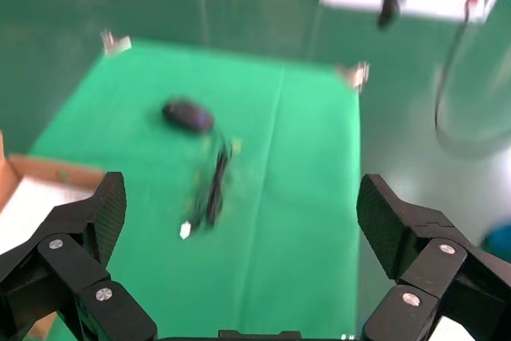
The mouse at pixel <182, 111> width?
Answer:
1.9 inches
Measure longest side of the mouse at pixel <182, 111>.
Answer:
3.5 inches
